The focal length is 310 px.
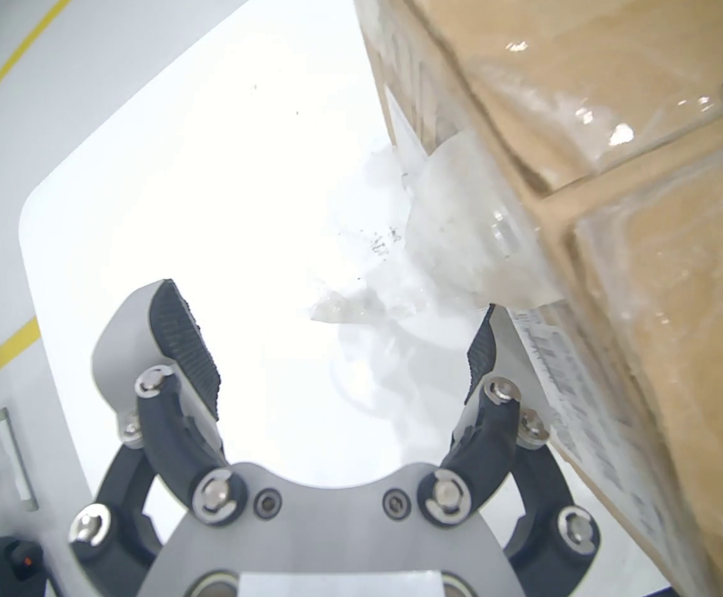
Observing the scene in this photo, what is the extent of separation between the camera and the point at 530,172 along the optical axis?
69 millimetres

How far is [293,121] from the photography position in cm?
25.6

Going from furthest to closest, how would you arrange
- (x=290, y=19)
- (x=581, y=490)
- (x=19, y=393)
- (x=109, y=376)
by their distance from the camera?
(x=19, y=393), (x=290, y=19), (x=581, y=490), (x=109, y=376)

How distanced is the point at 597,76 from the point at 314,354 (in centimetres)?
22.7

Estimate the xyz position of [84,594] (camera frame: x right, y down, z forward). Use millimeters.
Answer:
(-1191, 1290, 1087)

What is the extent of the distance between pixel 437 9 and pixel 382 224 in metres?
0.167

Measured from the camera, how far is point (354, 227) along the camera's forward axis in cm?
24.4

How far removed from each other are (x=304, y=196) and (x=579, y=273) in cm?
22.4

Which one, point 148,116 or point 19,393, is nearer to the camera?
point 148,116

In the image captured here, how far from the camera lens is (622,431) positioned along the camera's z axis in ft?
0.258

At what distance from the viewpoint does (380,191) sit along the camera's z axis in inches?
9.45

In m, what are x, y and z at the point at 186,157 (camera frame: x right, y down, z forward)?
(-0.174, -0.140, 0.279)

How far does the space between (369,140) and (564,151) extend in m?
0.203

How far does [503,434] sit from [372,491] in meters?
0.035

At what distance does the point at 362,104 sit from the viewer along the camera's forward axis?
9.58 inches

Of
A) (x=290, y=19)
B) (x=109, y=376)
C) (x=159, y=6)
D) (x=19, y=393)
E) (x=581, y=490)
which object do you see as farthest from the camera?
(x=19, y=393)

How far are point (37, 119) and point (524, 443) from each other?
2045 millimetres

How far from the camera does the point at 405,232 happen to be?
234 millimetres

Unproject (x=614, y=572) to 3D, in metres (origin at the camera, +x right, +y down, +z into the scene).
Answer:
(0.180, 0.193, 0.204)

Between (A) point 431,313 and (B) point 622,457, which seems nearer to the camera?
(B) point 622,457

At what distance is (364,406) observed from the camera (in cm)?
24.0

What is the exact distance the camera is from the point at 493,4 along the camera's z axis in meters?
0.070

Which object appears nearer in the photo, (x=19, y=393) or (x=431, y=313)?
(x=431, y=313)
